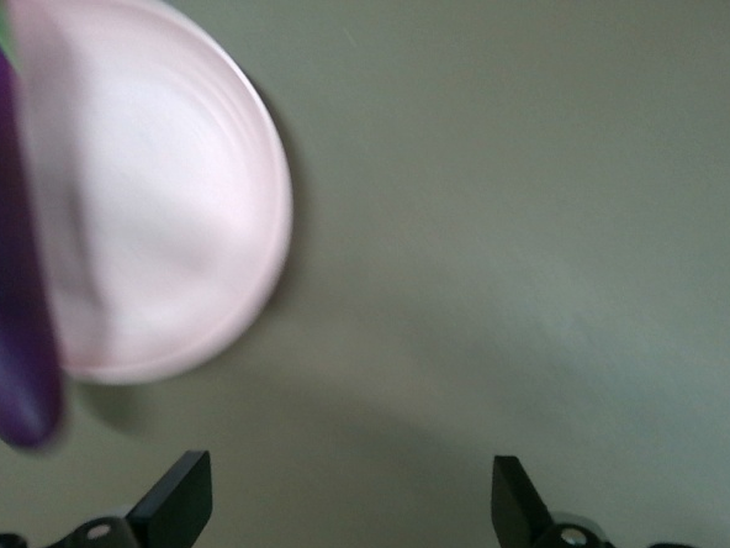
To be placed on the plate at pixel (158, 167), does the eggplant at pixel (24, 381) have to go down or up in the frame?
A) down
B) up
B
Are the fingers to the left of the eggplant at pixel (24, 381)?
A) No
B) Yes
A
With the gripper fixed, is moving the plate at pixel (158, 167) to the right what it would take to align them?
A) Yes
B) No
A
